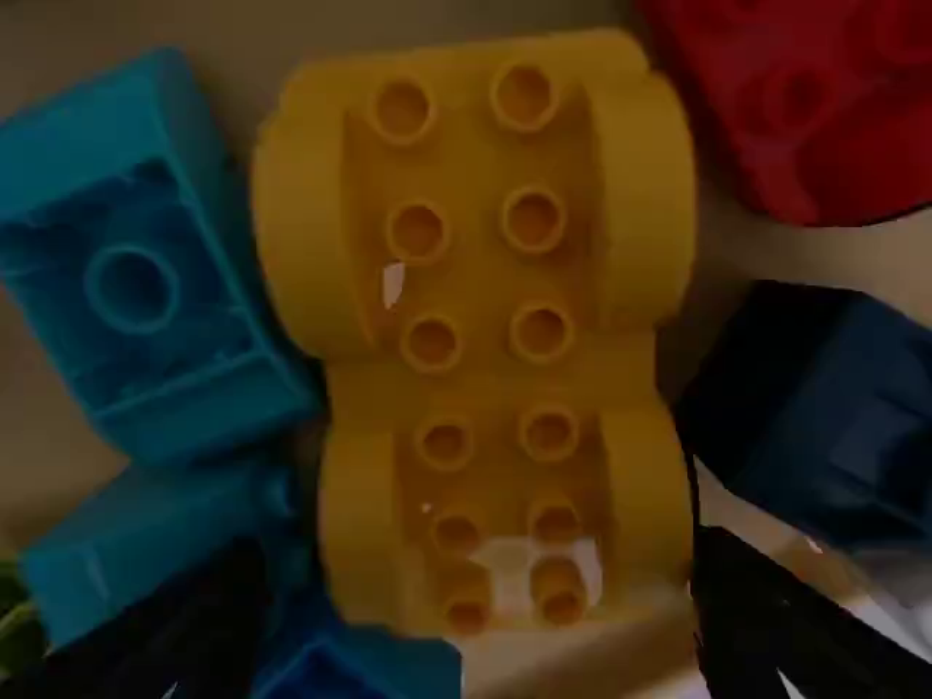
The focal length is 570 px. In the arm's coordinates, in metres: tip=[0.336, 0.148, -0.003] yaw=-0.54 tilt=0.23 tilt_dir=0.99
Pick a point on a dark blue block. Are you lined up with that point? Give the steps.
Dark blue block: pixel (830, 408)
Where the gripper would land: (481, 561)
Error right in the image: about 0.049 m
Error up in the image: about 0.028 m
Image right, in the arm's axes = (cos(yaw), sin(yaw)) = (cos(-0.54), sin(-0.54)) = (0.858, -0.514)
Image up, in the arm's axes = (-sin(yaw), cos(yaw)) = (0.514, 0.858)
Move = error right * image right + error up * image up = 0.049 * (0.858, -0.514) + 0.028 * (0.514, 0.858) = (0.056, -0.001) m
New position = tip + move = (0.336, 0.148) + (0.056, -0.001) = (0.392, 0.147) m
Length of the move = sqrt(0.056^2 + (-0.001)^2) = 0.056 m
Lined up (within 0.02 m)? 0.056 >= 0.02, so no
